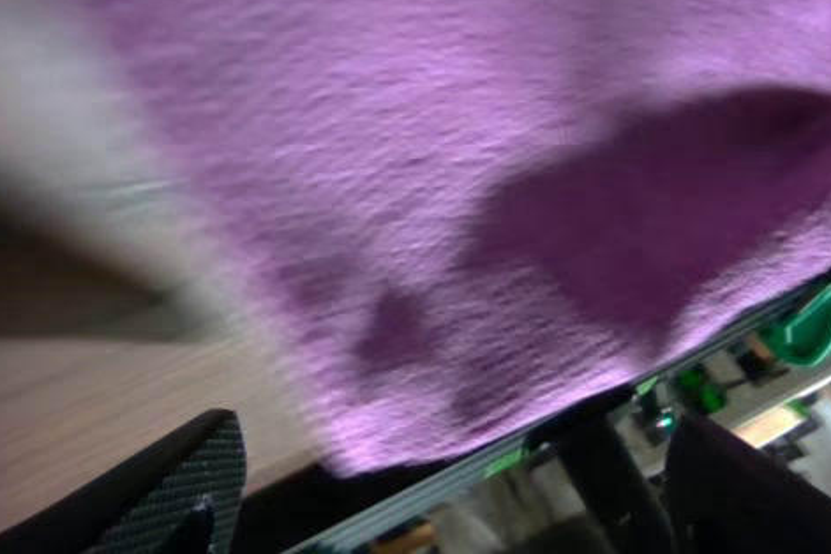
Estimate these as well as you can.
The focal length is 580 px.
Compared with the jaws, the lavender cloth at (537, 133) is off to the right.
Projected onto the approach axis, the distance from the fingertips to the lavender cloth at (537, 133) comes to 16 mm.
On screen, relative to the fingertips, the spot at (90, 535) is lower.
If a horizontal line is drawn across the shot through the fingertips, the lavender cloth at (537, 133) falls above it.
